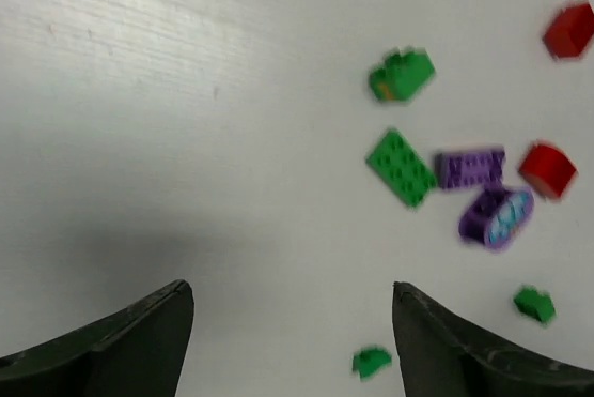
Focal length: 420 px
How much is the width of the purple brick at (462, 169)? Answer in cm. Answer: 3.2 cm
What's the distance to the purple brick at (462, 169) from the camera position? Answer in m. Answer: 0.347 m
